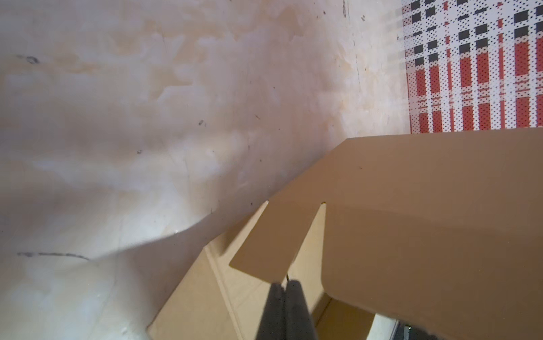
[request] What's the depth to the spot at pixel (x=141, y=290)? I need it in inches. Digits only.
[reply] 5.0
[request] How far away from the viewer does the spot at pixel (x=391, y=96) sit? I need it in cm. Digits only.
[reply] 47.7
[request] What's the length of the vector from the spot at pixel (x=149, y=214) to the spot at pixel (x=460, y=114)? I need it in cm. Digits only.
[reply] 74.9
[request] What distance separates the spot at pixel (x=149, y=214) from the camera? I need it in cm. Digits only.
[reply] 13.1
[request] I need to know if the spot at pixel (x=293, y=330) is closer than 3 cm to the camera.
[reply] No.
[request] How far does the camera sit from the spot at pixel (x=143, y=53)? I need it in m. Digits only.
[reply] 0.130
